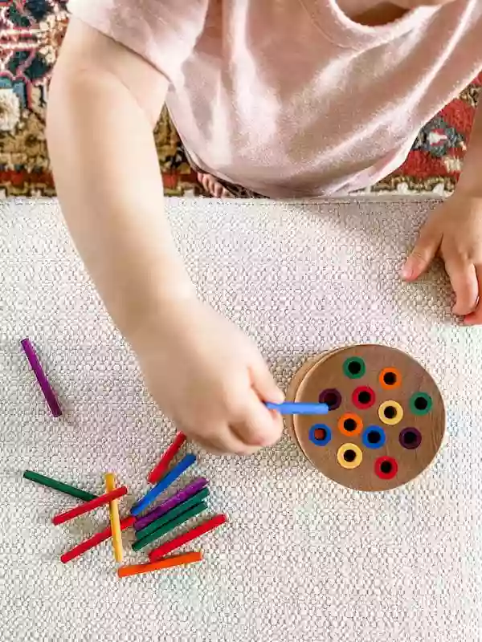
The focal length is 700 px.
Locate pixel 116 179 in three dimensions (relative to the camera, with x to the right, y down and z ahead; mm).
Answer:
(-63, -72, 358)

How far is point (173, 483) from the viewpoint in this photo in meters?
0.45

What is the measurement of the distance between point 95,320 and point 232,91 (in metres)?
0.18

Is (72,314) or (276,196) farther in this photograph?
(276,196)

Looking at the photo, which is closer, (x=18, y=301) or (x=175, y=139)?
(x=18, y=301)

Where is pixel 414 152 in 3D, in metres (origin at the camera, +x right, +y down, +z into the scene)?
(0.19, -0.19, 0.78)

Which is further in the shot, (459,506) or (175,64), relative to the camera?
(459,506)

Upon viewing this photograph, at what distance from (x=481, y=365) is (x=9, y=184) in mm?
541

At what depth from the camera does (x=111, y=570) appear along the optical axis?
44cm

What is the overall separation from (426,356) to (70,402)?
238 mm

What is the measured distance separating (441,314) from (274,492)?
16cm

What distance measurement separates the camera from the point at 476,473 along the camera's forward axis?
18.1 inches

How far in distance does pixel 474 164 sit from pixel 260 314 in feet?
0.67

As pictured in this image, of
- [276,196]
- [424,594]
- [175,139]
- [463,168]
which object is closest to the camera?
[424,594]

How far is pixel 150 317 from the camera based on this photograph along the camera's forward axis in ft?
1.14

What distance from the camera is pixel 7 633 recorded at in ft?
1.44

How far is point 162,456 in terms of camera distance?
0.45 metres

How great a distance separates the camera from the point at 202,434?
352 mm

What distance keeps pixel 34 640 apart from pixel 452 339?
331 mm

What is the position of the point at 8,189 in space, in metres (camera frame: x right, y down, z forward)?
(-0.25, -0.14, 0.77)

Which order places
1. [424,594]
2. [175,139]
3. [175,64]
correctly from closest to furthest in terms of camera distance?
1. [175,64]
2. [424,594]
3. [175,139]

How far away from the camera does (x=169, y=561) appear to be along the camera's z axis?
0.44m

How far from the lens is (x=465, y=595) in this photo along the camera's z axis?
0.45 metres
